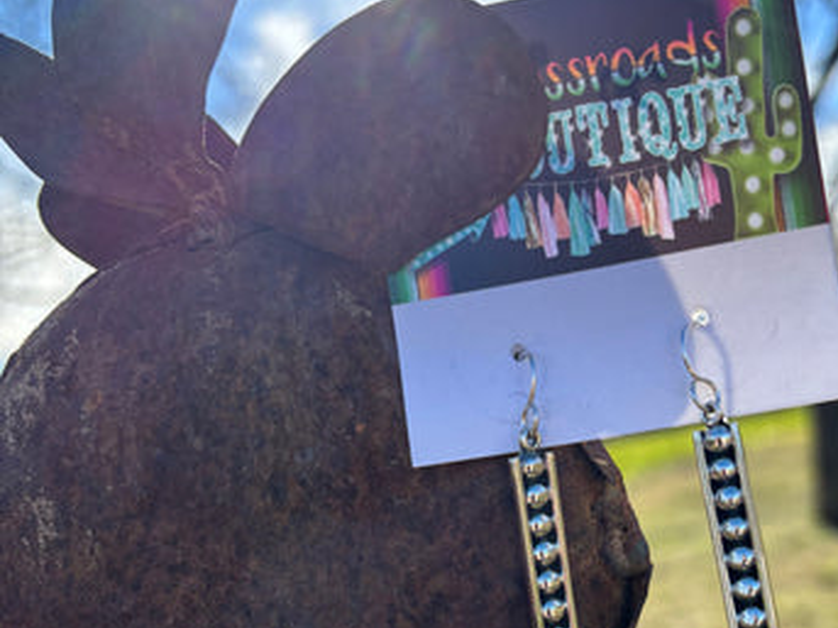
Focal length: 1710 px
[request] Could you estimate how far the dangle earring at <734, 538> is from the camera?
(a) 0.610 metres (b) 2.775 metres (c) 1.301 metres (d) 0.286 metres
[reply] d
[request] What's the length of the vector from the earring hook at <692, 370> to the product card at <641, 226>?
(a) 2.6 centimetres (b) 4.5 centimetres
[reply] a
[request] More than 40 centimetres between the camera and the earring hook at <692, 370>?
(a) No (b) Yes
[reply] a
